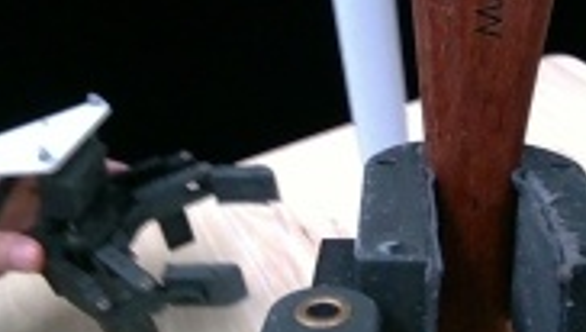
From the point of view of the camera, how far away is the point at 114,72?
3.486 feet

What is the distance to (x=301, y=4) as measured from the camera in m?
1.102

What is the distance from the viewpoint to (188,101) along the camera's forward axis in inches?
44.24

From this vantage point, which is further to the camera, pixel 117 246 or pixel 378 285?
pixel 117 246

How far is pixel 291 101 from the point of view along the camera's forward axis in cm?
118.1

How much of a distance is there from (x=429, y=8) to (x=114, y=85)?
103.8cm

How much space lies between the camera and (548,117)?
601 mm

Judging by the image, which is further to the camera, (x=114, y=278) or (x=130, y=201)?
(x=130, y=201)

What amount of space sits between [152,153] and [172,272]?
2.623 feet

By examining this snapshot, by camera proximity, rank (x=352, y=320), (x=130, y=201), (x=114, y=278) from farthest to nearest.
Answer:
1. (x=130, y=201)
2. (x=114, y=278)
3. (x=352, y=320)

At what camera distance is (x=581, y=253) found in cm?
6.8

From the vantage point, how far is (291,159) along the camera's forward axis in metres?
0.616

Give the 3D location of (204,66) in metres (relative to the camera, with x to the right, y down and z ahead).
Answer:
(-0.131, -0.154, 1.100)

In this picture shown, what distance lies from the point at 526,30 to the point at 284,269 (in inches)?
17.52

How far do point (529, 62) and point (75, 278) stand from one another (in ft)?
1.112

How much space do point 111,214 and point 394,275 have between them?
1.192ft

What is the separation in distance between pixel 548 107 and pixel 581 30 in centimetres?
81.7

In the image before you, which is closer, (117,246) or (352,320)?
(352,320)

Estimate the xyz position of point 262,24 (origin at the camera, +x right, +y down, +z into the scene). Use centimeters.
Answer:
(-4.3, -22.0, 109.7)

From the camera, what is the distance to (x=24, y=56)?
101.1 centimetres

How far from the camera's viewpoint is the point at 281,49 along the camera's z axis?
1130 millimetres

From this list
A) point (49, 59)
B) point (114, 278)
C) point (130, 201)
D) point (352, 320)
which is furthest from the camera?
point (49, 59)

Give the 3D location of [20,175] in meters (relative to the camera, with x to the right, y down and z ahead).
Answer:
(-0.136, 0.004, 0.381)
